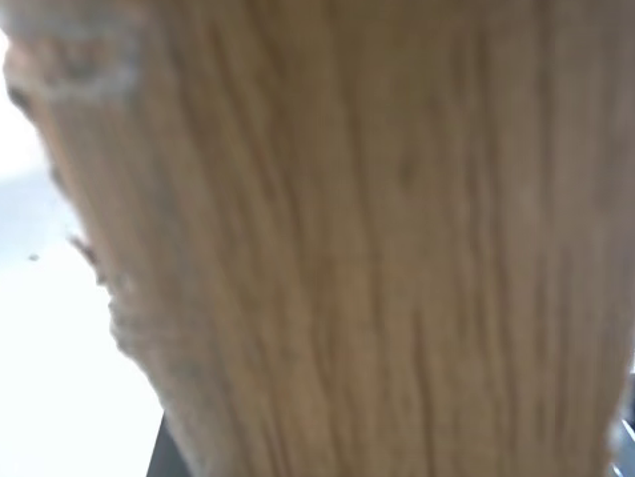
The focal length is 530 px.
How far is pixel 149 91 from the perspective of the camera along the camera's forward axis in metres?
0.044

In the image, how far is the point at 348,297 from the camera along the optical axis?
0.167 ft

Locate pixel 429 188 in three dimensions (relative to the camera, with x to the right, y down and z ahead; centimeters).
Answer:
(1.0, -0.4, 4.7)

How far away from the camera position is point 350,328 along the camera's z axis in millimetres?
52

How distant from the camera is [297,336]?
0.175 ft

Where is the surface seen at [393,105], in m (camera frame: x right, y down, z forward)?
(0.006, -0.011, 0.044)

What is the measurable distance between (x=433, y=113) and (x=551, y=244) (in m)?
0.017

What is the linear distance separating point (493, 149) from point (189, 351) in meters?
0.037

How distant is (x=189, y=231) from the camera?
50mm

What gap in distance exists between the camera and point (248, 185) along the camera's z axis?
4.7cm

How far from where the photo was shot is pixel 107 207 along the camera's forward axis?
0.050 m

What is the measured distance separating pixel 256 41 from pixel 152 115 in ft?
0.036

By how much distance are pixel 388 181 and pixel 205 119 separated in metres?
0.017

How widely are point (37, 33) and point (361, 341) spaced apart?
0.040 meters

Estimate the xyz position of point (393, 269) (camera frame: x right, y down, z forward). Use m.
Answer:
(0.007, 0.003, 0.050)

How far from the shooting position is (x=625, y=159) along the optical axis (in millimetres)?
47

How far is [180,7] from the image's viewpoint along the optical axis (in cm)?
4.2
